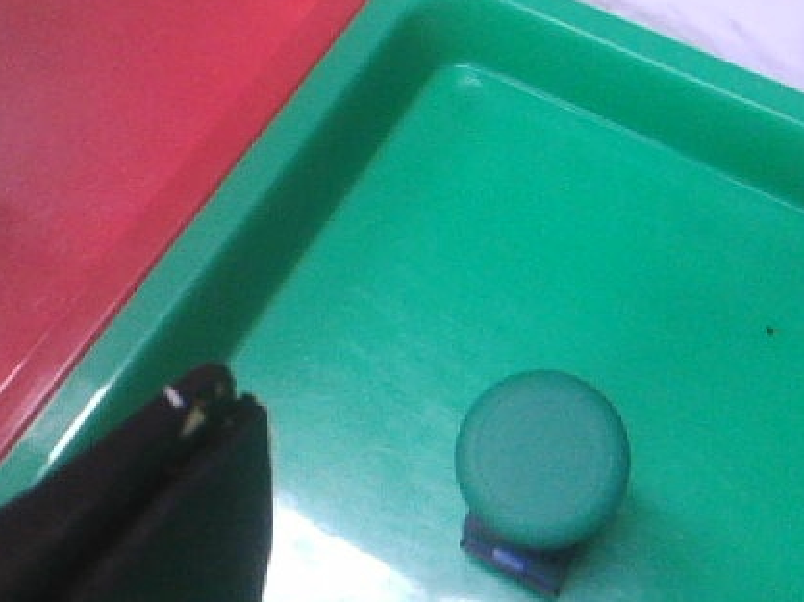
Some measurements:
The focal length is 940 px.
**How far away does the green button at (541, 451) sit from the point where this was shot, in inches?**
8.1 in

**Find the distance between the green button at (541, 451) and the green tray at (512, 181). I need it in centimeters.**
13.1 cm

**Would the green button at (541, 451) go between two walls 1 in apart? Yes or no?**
No

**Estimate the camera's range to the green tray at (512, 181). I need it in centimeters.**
32.4 cm

